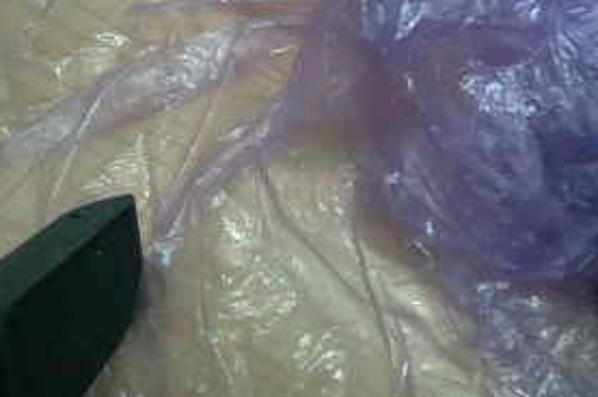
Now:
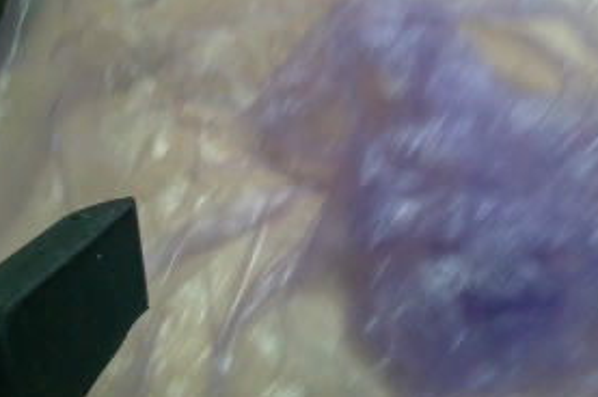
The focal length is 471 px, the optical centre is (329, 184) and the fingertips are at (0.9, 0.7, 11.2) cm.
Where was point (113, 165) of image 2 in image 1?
[18, 1]
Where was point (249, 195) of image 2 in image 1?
[204, 39]
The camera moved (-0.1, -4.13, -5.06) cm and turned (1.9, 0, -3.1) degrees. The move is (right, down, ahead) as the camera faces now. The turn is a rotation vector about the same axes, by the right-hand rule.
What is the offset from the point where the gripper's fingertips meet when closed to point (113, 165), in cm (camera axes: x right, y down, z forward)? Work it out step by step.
In image 1: (18, 1)
Lens distortion: small
With the camera's turn undone = (18, 1) rotated by (-1.9, 0, 3.1) degrees = (32, 3)
Disparity in y = 3 - 165 = -162 px
Pixels from centre = 3 - 184 = -181 px
Depth = (focal length × move down - pixels from centre × move ahead) / disparity = (471 × (-4.13) - (-181) × (-5.06)) / (-162) = (-1945.23 - 915.86) / (-162) = -2861.09 / (-162) = 17.7 cm
Right of the camera = (x - centre x) × depth / focal length = (113 - 329) × 17.7 / 471 = -8.1 cm
Down from the camera = (y - centre y) × depth / focal length = (165 - 184) × 17.7 / 471 = -0.7 cm
From the fingertips = (right, down, depth) - fingertips = (-8.1, -0.7, 17.7) - (0.9, 0.7, 11.2) = (-9.0, -1.4, 6.5) cm
Is that point where the fingertips would close? no
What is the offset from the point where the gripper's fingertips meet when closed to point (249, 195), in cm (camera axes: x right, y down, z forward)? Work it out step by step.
In image 1: (204, 39)
Lens distortion: small
With the camera's turn undone = (204, 39) rotated by (-1.9, 0, 3.1) degrees = (213, 49)
Disparity in y = 49 - 195 = -146 px
Pixels from centre = 49 - 184 = -135 px
Depth = (focal length × move down - pixels from centre × move ahead) / disparity = (471 × (-4.13) - (-135) × (-5.06)) / (-146) = (-1945.23 - 683.1) / (-146) = -2628.33 / (-146) = 18.0 cm
Right of the camera = (x - centre x) × depth / focal length = (249 - 329) × 18.0 / 471 = -3.1 cm
Down from the camera = (y - centre y) × depth / focal length = (195 - 184) × 18.0 / 471 = 0.4 cm
From the fingertips = (right, down, depth) - fingertips = (-3.1, 0.4, 18.0) - (0.9, 0.7, 11.2) = (-4.0, -0.3, 6.8) cm
Is that point where the fingertips would close? no
